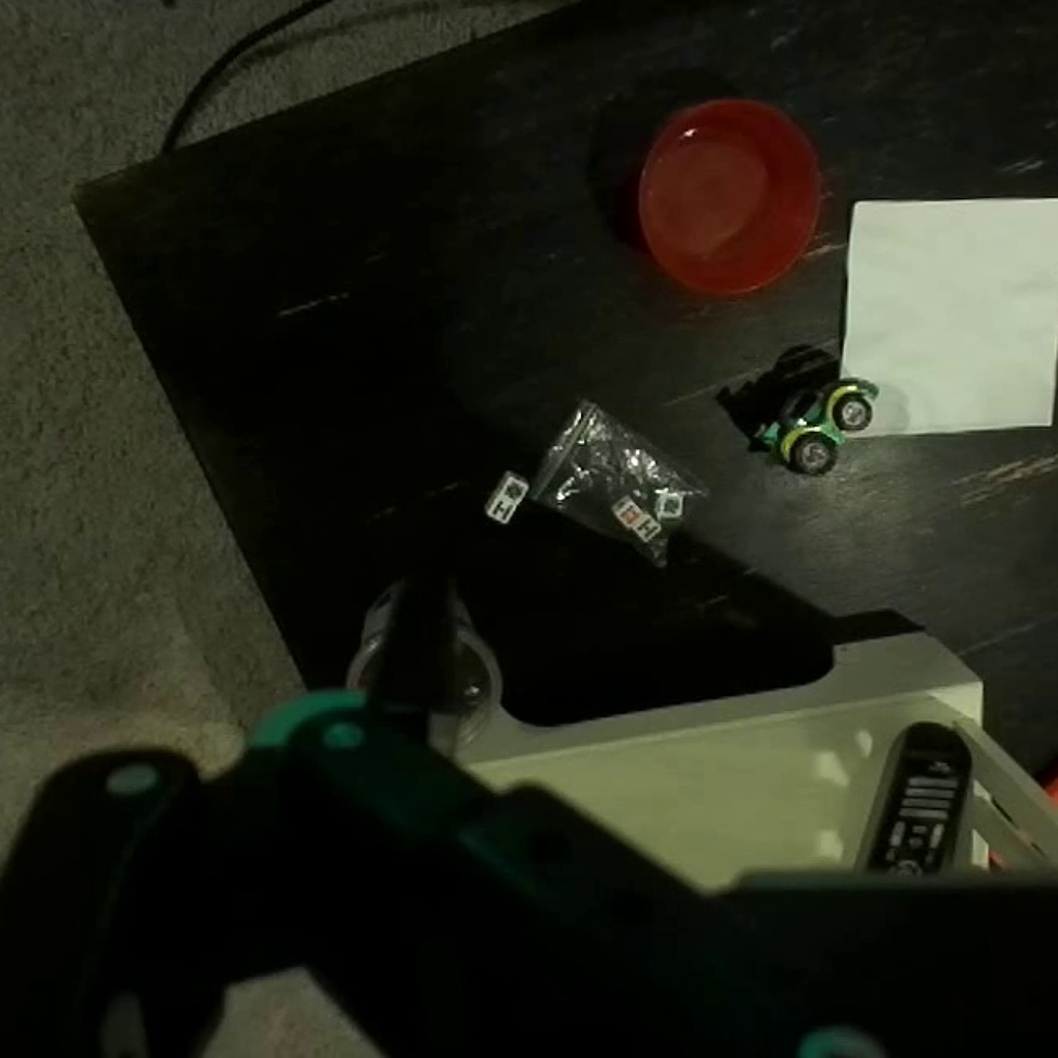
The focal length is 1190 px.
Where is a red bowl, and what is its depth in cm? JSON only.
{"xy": [732, 179], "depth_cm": 79.9}
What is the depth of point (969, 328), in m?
0.862
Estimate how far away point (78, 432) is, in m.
1.206
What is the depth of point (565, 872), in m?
0.089
